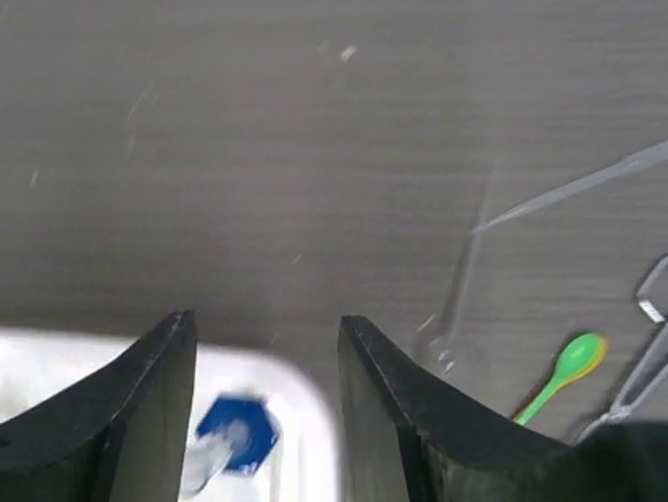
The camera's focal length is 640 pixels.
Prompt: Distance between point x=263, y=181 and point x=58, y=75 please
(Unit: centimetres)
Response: 19 cm.

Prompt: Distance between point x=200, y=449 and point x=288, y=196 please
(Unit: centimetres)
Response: 19 cm.

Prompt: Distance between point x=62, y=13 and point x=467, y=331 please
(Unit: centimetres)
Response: 40 cm.

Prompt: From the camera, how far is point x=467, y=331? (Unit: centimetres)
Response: 45 cm.

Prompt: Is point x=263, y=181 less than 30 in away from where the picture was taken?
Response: Yes.

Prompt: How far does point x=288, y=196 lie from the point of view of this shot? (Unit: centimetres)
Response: 47 cm.

